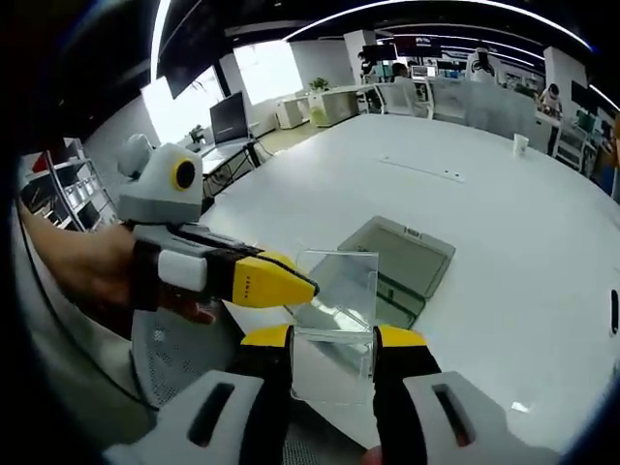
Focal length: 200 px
- The fixture at (402, 262) and the surface at (258, 398): which of them is farther from the lens?
= fixture at (402, 262)
- What's the depth of the surface at (230, 138) in this frame, in inches? Leave out the unit.
= 32.9
- From the camera's point of view, is the surface at (301, 134) more than 100 in away?
= yes
